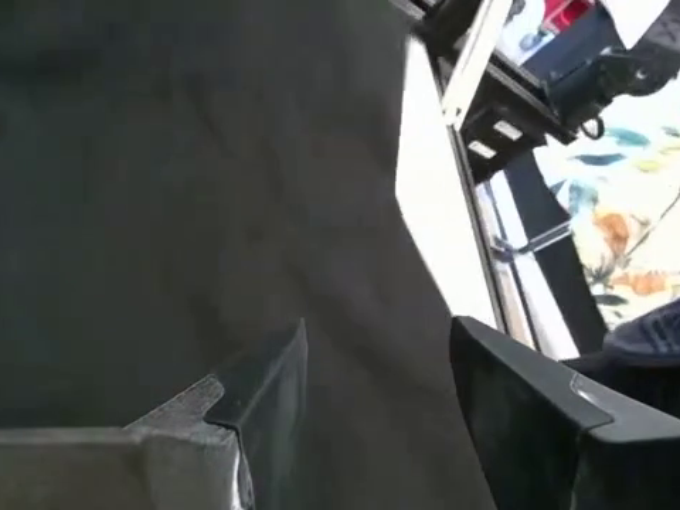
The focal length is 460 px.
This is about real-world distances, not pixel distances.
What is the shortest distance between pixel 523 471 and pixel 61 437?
2.65 inches

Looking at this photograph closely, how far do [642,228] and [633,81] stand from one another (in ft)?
5.551

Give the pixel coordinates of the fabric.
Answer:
[359, 383]

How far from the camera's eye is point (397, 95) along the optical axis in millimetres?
418

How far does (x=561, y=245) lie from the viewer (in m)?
2.235

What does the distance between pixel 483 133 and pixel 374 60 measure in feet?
0.870

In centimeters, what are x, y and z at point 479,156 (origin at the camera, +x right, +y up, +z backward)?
(20.1, 14.2, -66.5)

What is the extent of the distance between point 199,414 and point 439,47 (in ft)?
1.777

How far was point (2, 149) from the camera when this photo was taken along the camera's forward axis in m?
0.182

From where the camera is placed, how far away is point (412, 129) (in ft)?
1.351

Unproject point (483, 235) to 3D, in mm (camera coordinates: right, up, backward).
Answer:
(127, 17, -409)

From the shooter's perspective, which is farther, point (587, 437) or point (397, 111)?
point (397, 111)

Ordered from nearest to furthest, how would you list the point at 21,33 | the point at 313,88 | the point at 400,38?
the point at 21,33 < the point at 313,88 < the point at 400,38

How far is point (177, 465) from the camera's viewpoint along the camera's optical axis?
4.2 cm

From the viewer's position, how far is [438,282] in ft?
1.088

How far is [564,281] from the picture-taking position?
2.177 metres

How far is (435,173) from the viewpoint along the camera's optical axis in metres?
0.400

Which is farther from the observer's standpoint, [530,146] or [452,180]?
[530,146]
